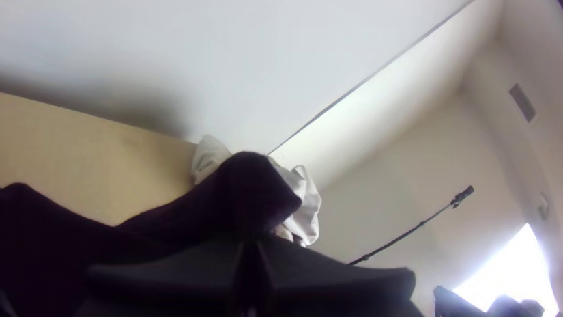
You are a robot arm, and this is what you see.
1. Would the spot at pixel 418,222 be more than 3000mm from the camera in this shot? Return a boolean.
false
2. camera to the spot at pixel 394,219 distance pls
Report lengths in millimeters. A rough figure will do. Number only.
1443
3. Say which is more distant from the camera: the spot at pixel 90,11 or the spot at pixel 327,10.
spot at pixel 327,10
